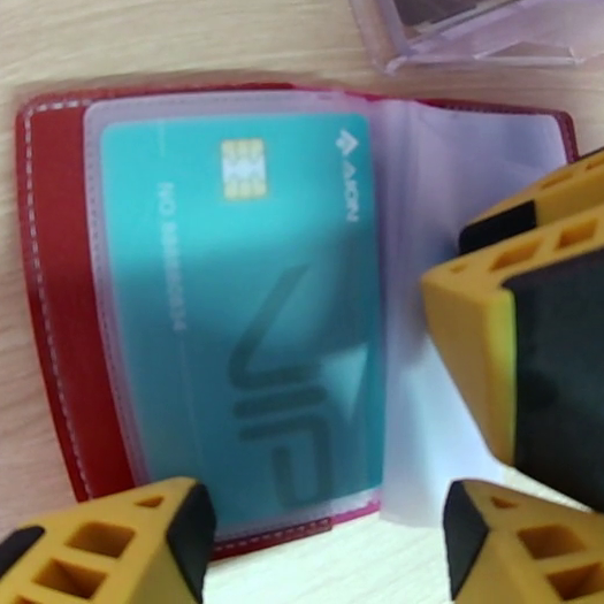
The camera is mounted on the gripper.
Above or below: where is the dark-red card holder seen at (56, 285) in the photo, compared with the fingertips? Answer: above
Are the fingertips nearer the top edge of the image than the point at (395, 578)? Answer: yes
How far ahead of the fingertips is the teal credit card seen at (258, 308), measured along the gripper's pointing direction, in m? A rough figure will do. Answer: 0.02 m
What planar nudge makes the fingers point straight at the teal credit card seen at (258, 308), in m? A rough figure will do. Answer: left by 0.01 m and up by 0.03 m
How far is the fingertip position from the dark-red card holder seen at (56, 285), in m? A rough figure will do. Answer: 0.07 m
